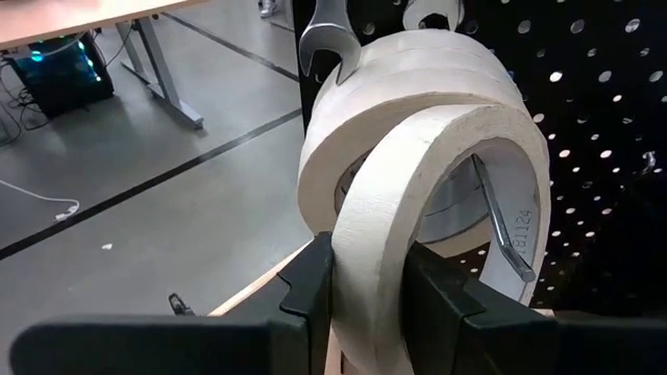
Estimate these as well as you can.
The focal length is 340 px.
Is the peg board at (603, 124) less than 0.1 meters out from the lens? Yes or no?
No.
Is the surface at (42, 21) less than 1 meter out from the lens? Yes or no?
No.
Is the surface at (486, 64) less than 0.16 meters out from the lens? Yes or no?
Yes.
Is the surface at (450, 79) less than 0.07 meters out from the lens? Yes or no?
No.
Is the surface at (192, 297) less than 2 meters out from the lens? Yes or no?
Yes.
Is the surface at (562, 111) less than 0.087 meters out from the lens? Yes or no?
No.
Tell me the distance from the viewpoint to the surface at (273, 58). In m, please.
About 2.928 meters.
